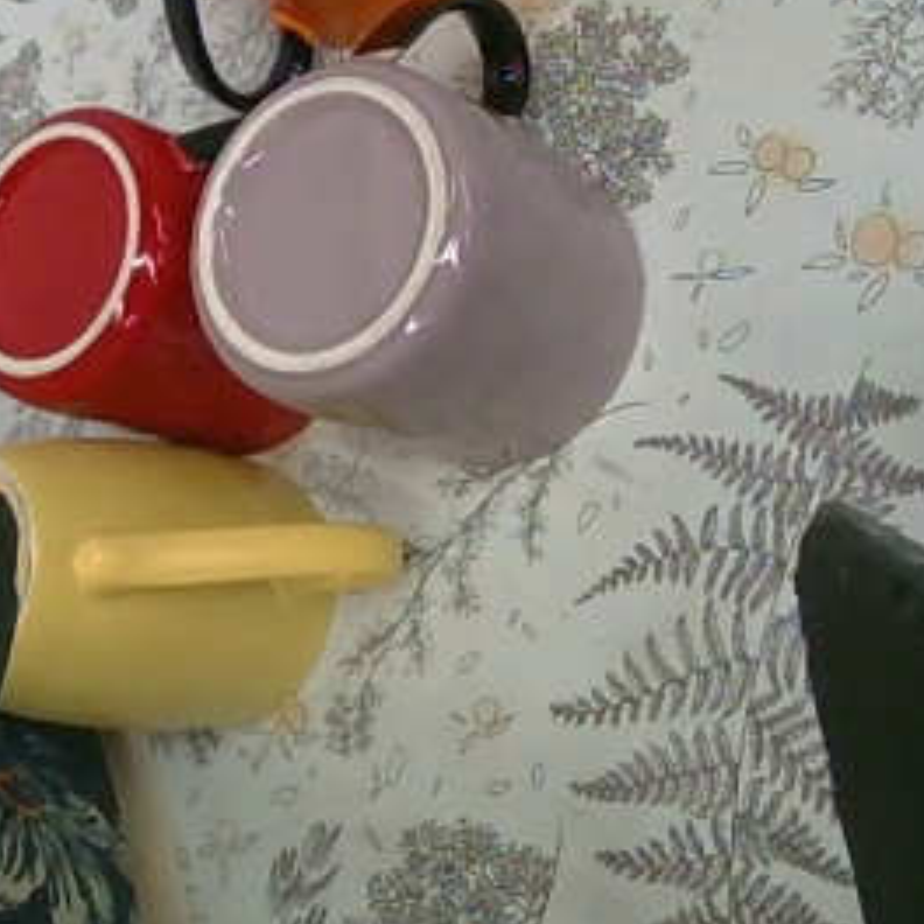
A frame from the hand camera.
Suppose you tipped the photo onto its side so its top edge faced right. Which of the yellow mug located at (180, 572) or the lilac mug located at (414, 271) would sit nearer the left edge?
[a] the lilac mug [b] the yellow mug
b
If the arm carries something sideways from the yellow mug located at (180, 572) to the lilac mug located at (414, 271), which direction does it move across the picture, left or right?
[a] left [b] right
b
If the arm picks up objects in order from the right of the image to the left, which does it grab first, the red mug located at (78, 316) or the lilac mug located at (414, 271)?
[a] the lilac mug [b] the red mug
a
A hand reaching in from which edge of the photo is more likely to knock the red mug located at (78, 316), right or left?
[a] left [b] right
a
